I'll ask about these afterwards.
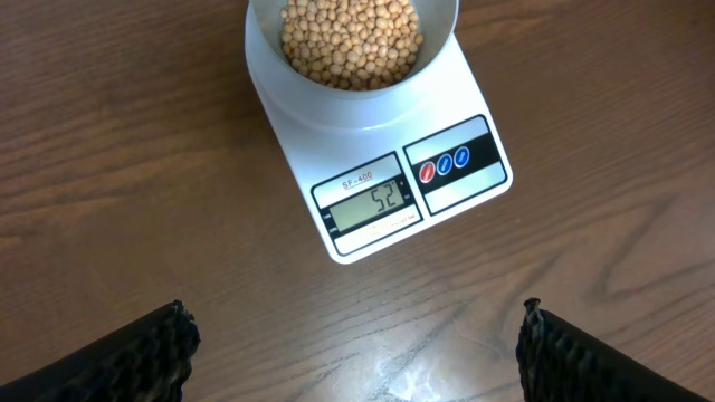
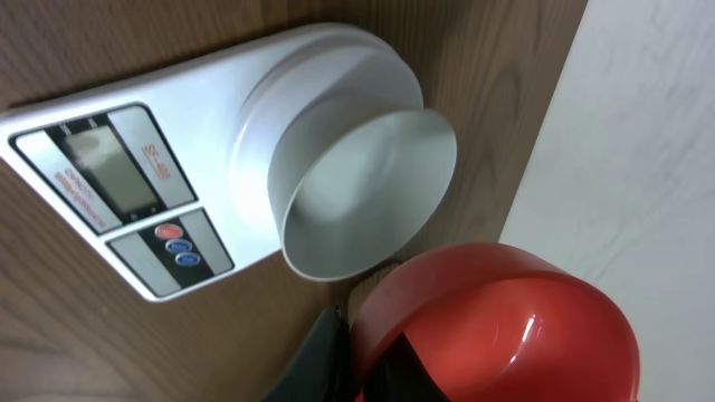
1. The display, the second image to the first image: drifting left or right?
right
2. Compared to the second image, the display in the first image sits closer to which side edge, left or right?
right
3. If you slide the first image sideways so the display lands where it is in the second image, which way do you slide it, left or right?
left
